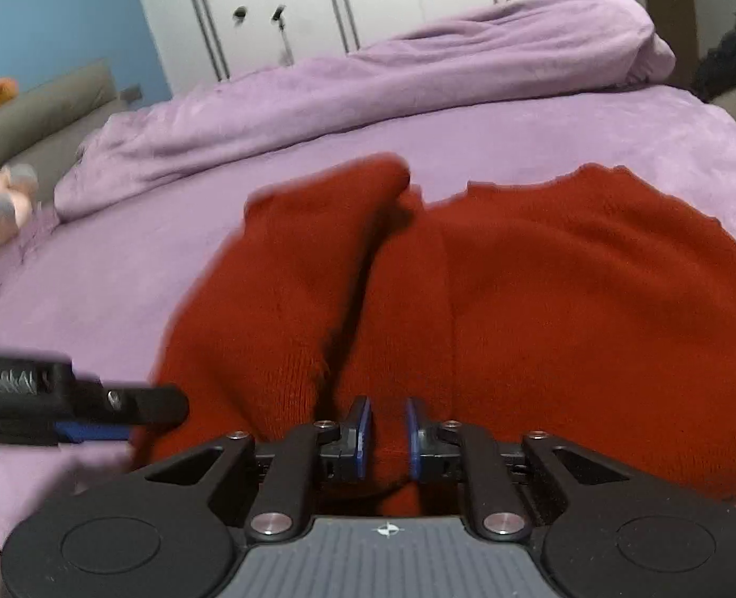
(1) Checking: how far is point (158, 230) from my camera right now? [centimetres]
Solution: 49.1 centimetres
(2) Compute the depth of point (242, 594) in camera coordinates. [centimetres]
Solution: 3.9 centimetres
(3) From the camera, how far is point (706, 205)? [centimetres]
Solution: 21.9 centimetres
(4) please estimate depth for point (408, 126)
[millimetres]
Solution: 533 millimetres
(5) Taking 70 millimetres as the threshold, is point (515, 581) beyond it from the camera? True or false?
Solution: false
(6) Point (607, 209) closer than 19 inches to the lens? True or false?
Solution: true
